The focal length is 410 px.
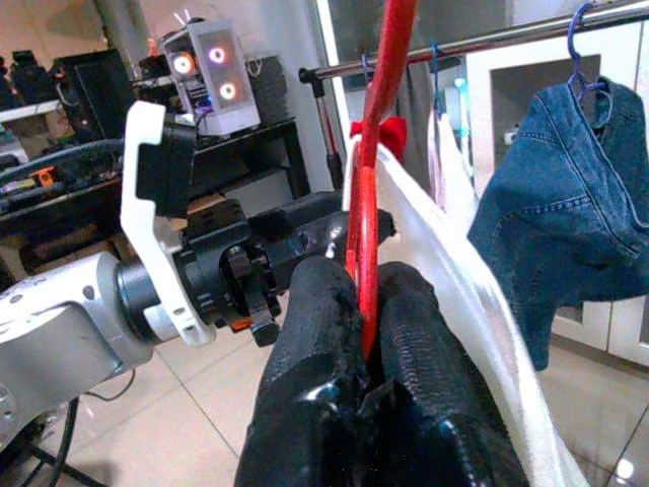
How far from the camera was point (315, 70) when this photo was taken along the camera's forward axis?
783 millimetres

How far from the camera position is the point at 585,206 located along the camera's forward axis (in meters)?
0.41

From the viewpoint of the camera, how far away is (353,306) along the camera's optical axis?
0.07 m

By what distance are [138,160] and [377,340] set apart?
13.2 cm

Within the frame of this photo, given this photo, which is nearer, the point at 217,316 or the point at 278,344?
the point at 278,344

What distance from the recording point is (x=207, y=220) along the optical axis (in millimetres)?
204

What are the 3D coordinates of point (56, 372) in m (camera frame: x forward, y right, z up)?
(0.191, -0.125, -0.062)

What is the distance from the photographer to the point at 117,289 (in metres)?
0.20

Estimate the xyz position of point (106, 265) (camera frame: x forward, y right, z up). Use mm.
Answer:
(203, -108, -13)

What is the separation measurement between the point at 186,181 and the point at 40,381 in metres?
0.12

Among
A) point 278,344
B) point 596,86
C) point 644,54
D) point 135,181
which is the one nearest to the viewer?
point 278,344

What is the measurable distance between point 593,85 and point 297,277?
1.586 ft

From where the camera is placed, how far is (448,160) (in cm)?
52.7

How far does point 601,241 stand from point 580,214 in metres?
0.03

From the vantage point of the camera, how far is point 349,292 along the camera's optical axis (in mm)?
75

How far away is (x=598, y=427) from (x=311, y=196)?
39.59 inches

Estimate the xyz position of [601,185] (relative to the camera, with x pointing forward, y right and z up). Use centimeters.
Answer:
(39.9, 27.2, 5.4)

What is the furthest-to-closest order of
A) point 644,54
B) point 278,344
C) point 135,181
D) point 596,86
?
point 644,54
point 596,86
point 135,181
point 278,344

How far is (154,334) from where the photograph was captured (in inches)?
8.15

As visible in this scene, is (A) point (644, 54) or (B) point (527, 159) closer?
(B) point (527, 159)

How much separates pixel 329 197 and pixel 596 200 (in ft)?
1.06

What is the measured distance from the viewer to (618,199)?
389 millimetres

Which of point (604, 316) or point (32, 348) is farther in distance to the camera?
point (604, 316)
